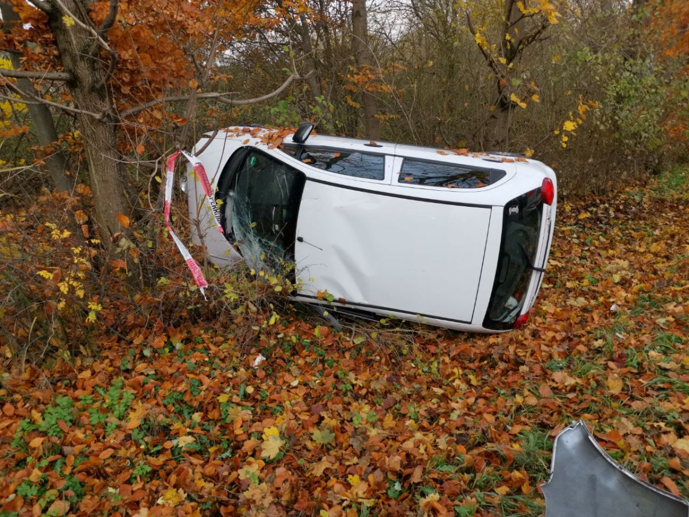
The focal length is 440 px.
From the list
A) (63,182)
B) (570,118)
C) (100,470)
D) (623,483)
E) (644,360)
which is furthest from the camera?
(570,118)

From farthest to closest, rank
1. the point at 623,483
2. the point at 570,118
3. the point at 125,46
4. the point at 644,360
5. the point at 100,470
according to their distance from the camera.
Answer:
the point at 570,118 → the point at 125,46 → the point at 644,360 → the point at 100,470 → the point at 623,483

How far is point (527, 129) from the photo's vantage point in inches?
322

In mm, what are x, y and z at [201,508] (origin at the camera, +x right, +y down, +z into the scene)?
(-885, 1552, 2719)

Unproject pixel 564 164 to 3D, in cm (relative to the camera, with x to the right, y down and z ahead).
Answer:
(422, -181, 841)

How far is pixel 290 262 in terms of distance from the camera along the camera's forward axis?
4074 mm

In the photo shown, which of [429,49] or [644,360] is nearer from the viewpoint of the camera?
[644,360]

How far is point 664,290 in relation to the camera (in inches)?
193

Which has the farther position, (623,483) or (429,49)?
(429,49)

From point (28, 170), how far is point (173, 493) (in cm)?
518

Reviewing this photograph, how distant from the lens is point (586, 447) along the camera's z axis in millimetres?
2701

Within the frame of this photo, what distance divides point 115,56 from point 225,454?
10.7ft

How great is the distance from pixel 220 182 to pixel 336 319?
5.94ft

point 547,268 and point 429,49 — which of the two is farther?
point 429,49

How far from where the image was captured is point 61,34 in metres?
3.74

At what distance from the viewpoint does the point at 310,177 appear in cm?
399

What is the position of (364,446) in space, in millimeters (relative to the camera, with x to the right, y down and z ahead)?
(148, 1369, 3189)

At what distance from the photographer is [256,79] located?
30.2 ft

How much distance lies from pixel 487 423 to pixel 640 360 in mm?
1492

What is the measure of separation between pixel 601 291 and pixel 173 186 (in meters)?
4.94

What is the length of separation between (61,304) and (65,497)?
150 cm

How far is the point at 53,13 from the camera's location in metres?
3.64

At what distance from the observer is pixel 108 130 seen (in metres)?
4.02
